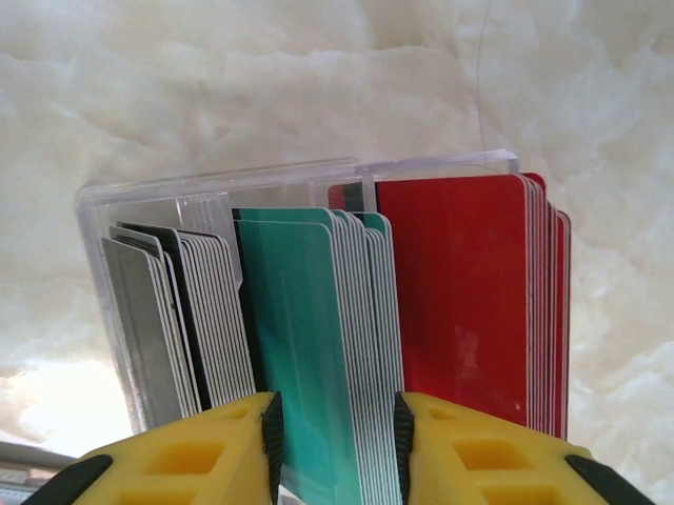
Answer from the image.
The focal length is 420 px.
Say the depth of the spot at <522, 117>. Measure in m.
Approx. 0.159m
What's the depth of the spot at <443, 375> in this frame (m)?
Approx. 0.104m
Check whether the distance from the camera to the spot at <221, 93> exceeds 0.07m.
Yep
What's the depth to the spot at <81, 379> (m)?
Approx. 0.147m
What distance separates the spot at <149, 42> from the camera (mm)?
Approx. 130mm
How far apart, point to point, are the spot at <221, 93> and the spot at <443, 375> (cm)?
Approx. 11.2cm
